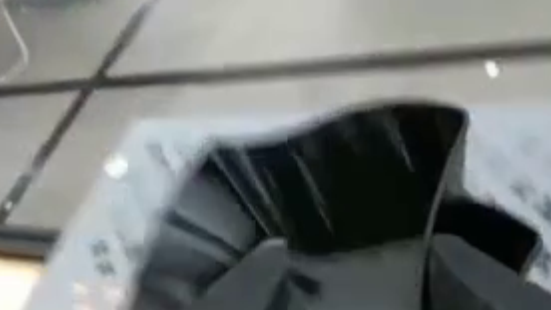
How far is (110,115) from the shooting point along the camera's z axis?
2.249 m

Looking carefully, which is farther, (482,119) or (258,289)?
(482,119)

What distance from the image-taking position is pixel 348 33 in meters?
1.999

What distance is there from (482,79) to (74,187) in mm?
1268

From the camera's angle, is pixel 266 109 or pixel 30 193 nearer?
pixel 266 109

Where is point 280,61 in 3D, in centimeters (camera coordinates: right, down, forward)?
(1.7, -29.7, 204.7)

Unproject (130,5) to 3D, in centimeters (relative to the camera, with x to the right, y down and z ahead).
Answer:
(-61.8, -64.1, 277.2)

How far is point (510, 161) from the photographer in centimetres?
19.0

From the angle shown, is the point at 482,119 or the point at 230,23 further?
the point at 230,23

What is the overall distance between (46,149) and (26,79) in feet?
1.914

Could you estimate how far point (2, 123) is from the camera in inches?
99.93

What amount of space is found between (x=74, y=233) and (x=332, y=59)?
5.721ft

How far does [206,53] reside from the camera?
89.08 inches

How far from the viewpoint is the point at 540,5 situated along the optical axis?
1.702 metres

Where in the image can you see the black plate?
(346, 179)

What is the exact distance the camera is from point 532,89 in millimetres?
1519

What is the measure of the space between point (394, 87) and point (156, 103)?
84.4 cm

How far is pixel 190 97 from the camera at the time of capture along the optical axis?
2.119 metres
